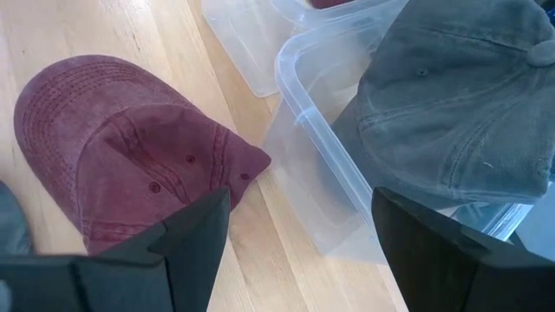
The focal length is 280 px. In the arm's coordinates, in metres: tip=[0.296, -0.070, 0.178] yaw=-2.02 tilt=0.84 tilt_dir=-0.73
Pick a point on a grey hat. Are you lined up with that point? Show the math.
Grey hat: at (460, 113)
Where the gripper would land, going straight down: (233, 254)
Error right in the image ≈ 0.126 m
Error up in the image ≈ 0.081 m
Image right, in the arm's axes = (cos(yaw), sin(yaw)) = (cos(-2.02), sin(-2.02)) = (-0.434, -0.901)
Image up, in the arm's axes = (-sin(yaw), cos(yaw)) = (0.901, -0.434)
Move = error right · image right + error up · image up = 0.126 · (-0.434, -0.901) + 0.081 · (0.901, -0.434) = (0.018, -0.149) m
Target = tip + move = (0.296, -0.070) + (0.018, -0.149) = (0.314, -0.219) m
Length of the move = √(0.018² + (-0.149)²) = 0.150 m
Lined up (within 0.02 m)? 0.150 ≥ 0.02, so no
